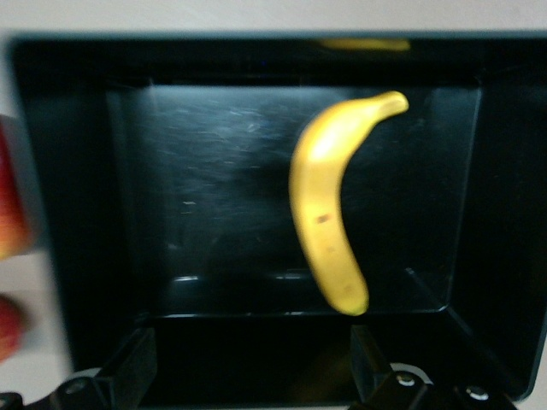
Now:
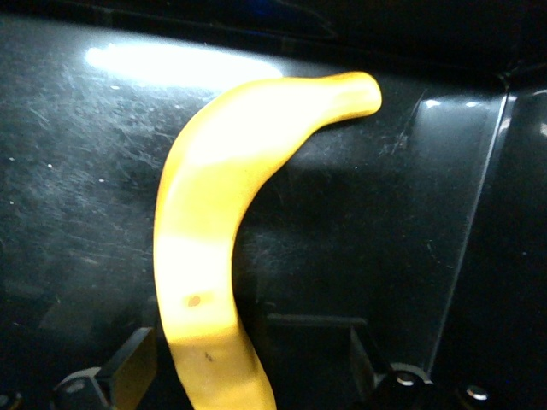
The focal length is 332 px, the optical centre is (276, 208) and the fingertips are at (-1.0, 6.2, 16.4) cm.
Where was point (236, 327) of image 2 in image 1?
[343, 233]
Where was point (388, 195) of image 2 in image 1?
[415, 155]
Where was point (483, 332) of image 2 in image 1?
[481, 227]
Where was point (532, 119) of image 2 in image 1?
[495, 100]
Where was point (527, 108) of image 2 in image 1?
[492, 95]
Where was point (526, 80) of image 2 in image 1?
[490, 79]
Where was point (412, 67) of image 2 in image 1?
[422, 80]
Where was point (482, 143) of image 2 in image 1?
[469, 118]
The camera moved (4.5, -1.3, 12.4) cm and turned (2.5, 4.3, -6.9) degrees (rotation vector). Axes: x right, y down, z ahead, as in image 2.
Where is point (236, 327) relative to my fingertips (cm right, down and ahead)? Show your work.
Match in image 1: (343, 233)
Lens distortion: small
Without the rotation = (343, 233) rotated by (-2.5, -4.3, 6.9) degrees = (313, 254)
Disparity in x = 313 − 236 = 77 px
Pixels from centre = 313 − 276 = 37 px
Depth = (focal length × move right − pixels from centre × move ahead) ÷ disparity = (332 × 4.5 − 37 × 12.4) ÷ 77 = (1494 − 458.8) ÷ 77 = 1035.2 ÷ 77 = 13.4 cm
Right of the camera = (x − centre x) × depth ÷ focal length = (236 − 276) × 13.4 ÷ 332 = -1.6 cm
Down from the camera = (y − centre y) × depth ÷ focal length = (327 − 208) × 13.4 ÷ 332 = 4.8 cm
From the fingertips = (right, down, depth) − fingertips = (-1.6, 4.8, 13.4) − (-1.0, 6.2, 16.4) = (-0.6, -1.4, -3.0) cm
If I closed now, would that point be between the fingertips? maybe
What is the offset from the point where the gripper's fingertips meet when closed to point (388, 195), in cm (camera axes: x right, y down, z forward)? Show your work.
Match in image 1: (415, 155)
Lens distortion: small
Without the rotation = (415, 155) rotated by (-2.5, -4.3, 6.9) degrees = (390, 186)
Disparity in y = 186 − 195 = -9 px, too small to triangulate
Depth by eye ≈ 16.2 cm
Right of the camera = (x − centre x) × depth ÷ focal length = (388 − 276) × 16.2 ÷ 332 = 5.5 cm
Down from the camera = (y − centre y) × depth ÷ focal length = (195 − 208) × 16.2 ÷ 332 = -0.6 cm
From the fingertips = (right, down, depth) − fingertips = (5.5, -0.6, 16.2) − (-1.0, 6.2, 16.4) = (6.5, -6.8, -0.2) cm
If I closed now, would that point be between the fingertips? no
